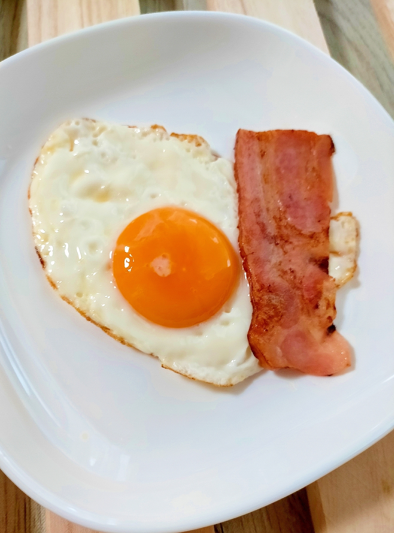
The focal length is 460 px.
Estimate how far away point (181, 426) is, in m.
0.15
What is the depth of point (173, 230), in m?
0.15
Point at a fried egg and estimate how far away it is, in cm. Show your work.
Location: (154, 244)
Endpoints: (44, 145), (260, 366)
Apparent span = sqrt((260 - 44)^2 + (366 - 145)^2) = 309 px
Actual span ≈ 10.5 cm
Distance from the camera = focal length * actual span / apparent span = 460 * 10.5 / 309 = 15.6 cm
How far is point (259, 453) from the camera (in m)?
0.14
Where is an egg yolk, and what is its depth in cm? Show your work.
Location: (174, 267)
Endpoints: (118, 239), (230, 293)
Apparent span = sqrt((230 - 118)^2 + (293 - 239)^2) = 124 px
Actual span ≈ 4.1 cm
Distance from the camera = focal length * actual span / apparent span = 460 * 4.1 / 124 = 15.2 cm
